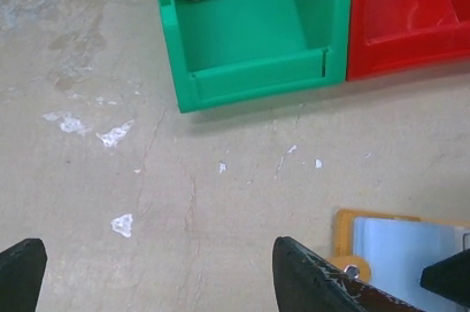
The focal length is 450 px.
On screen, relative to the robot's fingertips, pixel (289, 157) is higher.
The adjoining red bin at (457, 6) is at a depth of 346 mm.
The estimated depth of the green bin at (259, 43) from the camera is 358 mm.
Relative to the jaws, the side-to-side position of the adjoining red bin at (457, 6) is 226 mm to the right.
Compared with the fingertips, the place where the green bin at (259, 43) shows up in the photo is higher.
